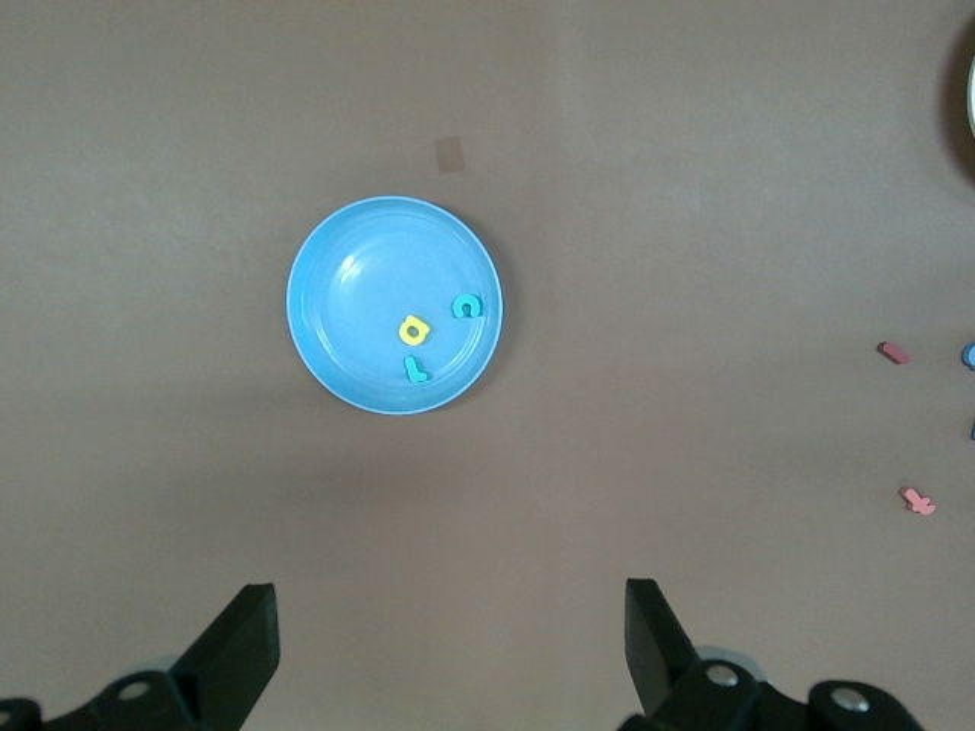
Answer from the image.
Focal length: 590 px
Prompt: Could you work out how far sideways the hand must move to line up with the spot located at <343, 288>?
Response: left: 12.9 centimetres

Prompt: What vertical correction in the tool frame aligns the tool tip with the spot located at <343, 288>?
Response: up: 10.6 centimetres

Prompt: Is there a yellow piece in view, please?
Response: Yes, there is.

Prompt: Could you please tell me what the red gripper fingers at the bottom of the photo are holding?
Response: The fingers are black, and they appear empty.

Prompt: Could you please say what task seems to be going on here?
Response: The robot seems to be sorting small letter-shaped pieces onto a plate.

